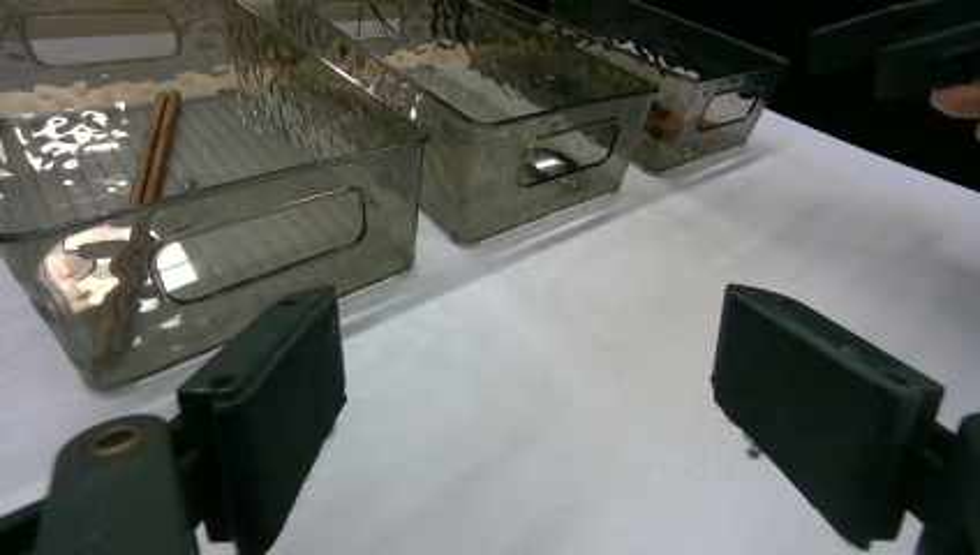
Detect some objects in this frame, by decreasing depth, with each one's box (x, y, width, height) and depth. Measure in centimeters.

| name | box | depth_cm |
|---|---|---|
| clear gray plastic bin | [490, 0, 298, 173] | 36.6 |
| brown wooden chopstick | [129, 90, 51, 116] | 28.8 |
| clear gray plastic bin | [277, 0, 379, 243] | 25.7 |
| clear gray plastic bin | [0, 0, 425, 388] | 18.5 |

